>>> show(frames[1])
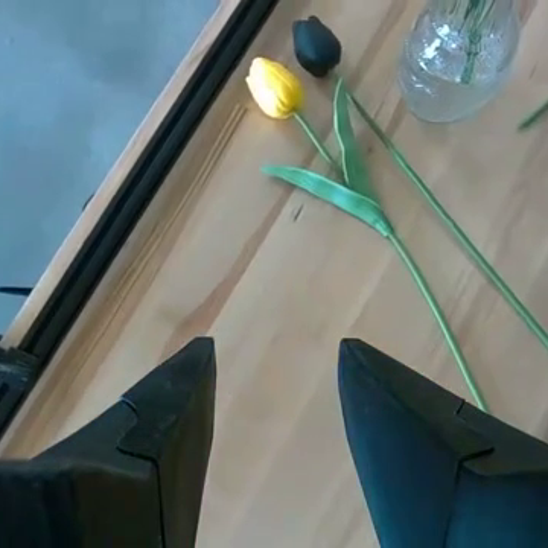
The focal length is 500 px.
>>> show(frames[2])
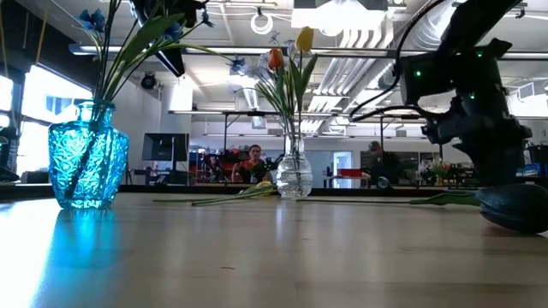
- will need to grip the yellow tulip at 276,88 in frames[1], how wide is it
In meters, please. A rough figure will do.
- About 0.03 meters.
